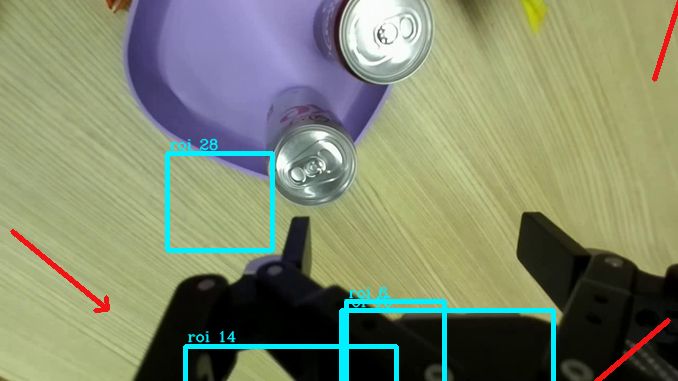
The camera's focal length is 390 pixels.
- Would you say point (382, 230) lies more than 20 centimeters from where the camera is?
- Yes.
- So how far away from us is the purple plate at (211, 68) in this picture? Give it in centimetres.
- 30.3 centimeters.
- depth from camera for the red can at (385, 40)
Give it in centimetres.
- 20.6 centimeters.
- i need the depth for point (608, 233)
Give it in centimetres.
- 44.4 centimeters.
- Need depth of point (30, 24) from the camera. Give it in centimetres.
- 27.4 centimeters.
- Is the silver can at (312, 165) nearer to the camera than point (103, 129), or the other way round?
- The silver can at (312, 165).
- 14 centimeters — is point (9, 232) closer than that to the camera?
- No.
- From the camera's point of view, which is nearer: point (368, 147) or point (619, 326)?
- Point (619, 326).
